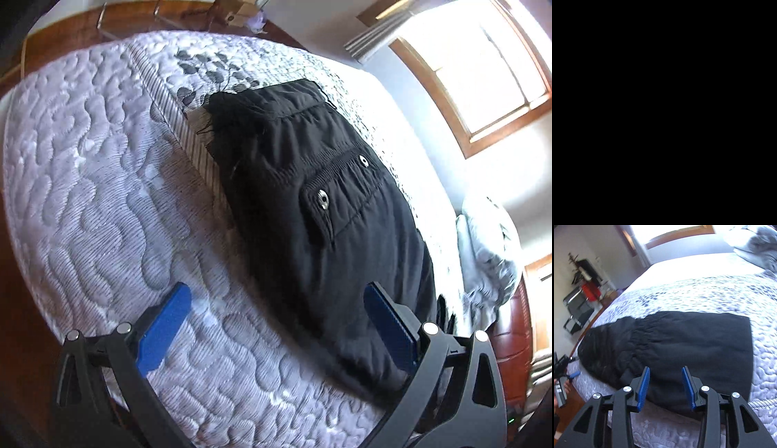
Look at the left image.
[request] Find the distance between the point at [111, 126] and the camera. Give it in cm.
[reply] About 10.6 cm.
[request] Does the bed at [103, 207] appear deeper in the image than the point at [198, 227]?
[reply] No.
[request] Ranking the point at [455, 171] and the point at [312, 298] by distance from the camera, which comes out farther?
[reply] The point at [455, 171].
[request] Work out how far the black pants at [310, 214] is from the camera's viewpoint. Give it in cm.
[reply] About 13.0 cm.
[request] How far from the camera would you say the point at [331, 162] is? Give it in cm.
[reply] About 15.9 cm.
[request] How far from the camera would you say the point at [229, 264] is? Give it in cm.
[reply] About 13.7 cm.
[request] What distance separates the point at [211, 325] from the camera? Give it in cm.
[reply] About 11.5 cm.
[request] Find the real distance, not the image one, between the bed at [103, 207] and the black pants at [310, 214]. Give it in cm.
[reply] About 12.8 cm.
